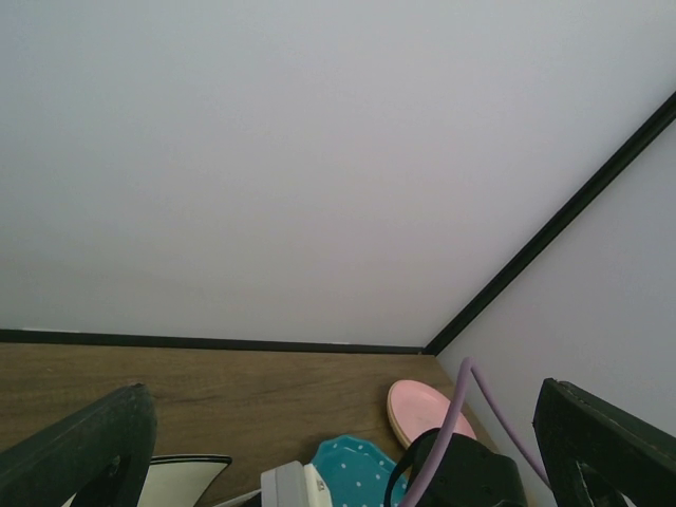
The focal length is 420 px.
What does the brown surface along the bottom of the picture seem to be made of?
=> It seems to be made of wood or a wood-look laminate.
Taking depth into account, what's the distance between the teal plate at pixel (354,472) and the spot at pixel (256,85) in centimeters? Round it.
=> Around 55 centimeters, point to point.
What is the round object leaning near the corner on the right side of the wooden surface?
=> It is a pink plate.
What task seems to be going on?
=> Possibly picking up or sorting household items
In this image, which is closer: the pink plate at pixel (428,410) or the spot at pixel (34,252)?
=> The nearer one is the spot at pixel (34,252).
